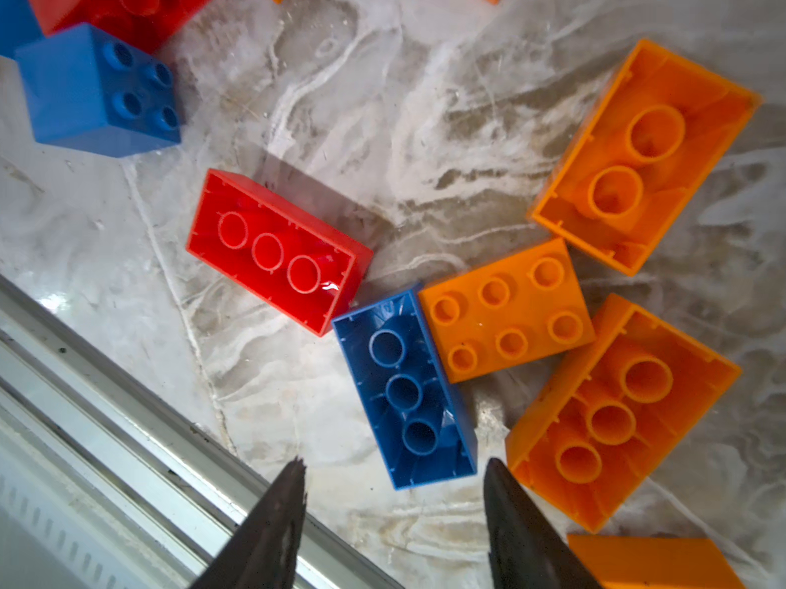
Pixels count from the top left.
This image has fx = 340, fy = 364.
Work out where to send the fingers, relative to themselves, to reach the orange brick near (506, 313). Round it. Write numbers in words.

right four centimetres, up three centimetres, forward three centimetres

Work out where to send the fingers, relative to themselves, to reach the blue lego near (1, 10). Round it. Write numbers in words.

left sixteen centimetres, up twelve centimetres, forward eleven centimetres

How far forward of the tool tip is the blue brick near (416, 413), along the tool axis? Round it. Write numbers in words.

three centimetres

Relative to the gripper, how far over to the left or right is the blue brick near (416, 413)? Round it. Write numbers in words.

right one centimetre

